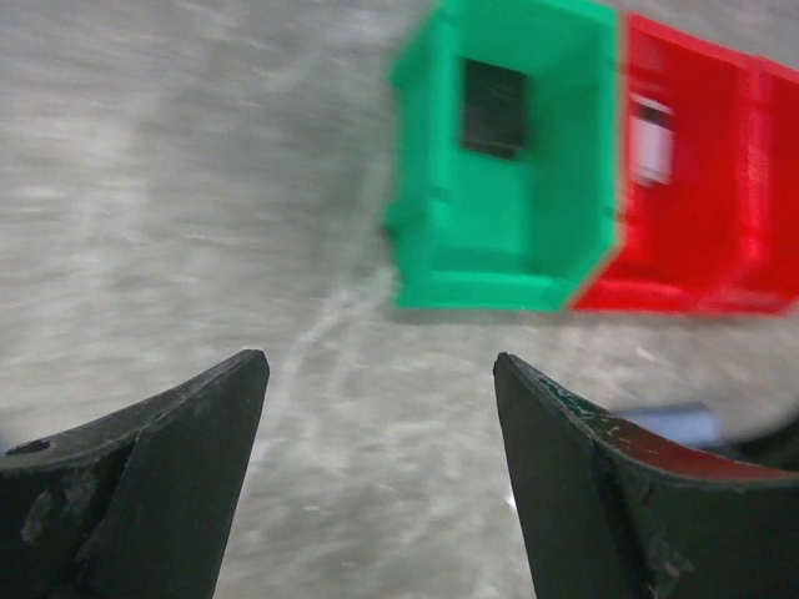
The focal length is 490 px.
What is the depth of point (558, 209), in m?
0.319
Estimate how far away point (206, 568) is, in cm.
10.6
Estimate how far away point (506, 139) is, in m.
0.338
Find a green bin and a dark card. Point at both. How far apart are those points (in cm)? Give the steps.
Green bin: at (524, 250), depth ≈ 34.9 cm
Dark card: at (493, 106), depth ≈ 33.4 cm
Gap across the image ≈ 10.0 cm
Depth gap = 34.9 - 33.4 = 1.5 cm
Straight-line distance = √(gap across the image² + depth gap²) = √(10.0² + 1.5²) = 10.1 cm
